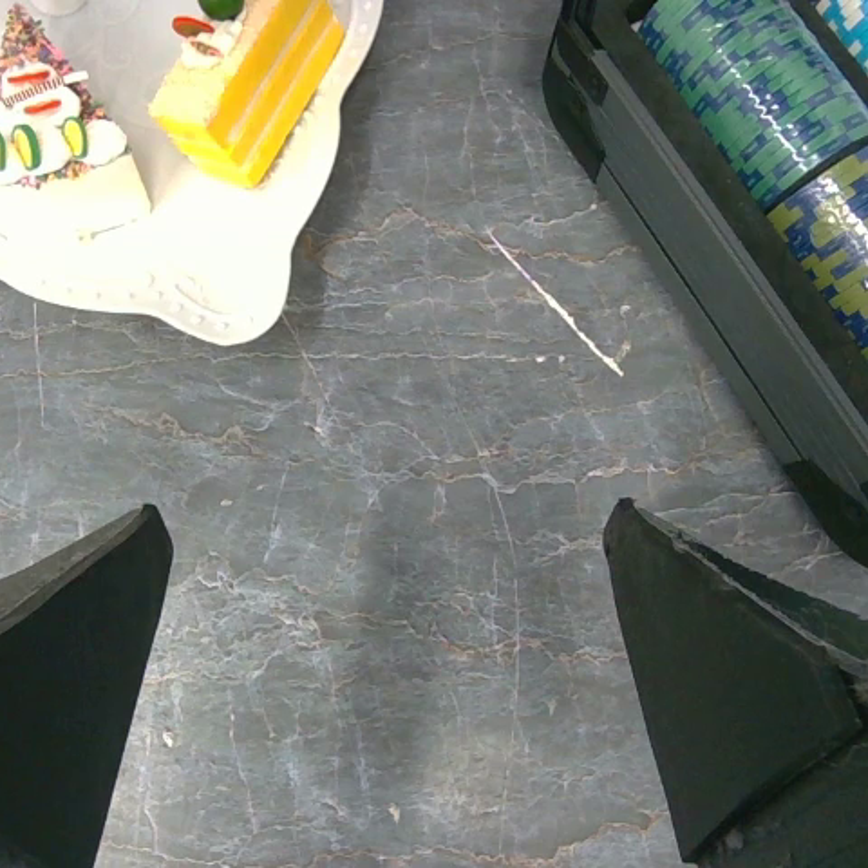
- The yellow cake would linger in the frame longest under a pan in which direction, left or right?
Options: left | right
- left
- Is the statement 'the yellow cake is to the left of the gripper, as the camera sees it' true or false?
Options: true | false
- true
